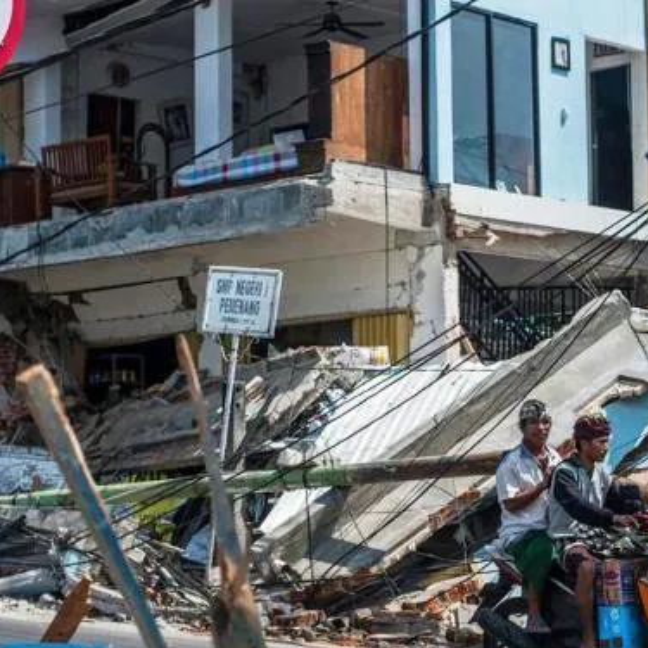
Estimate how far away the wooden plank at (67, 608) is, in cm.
621.1
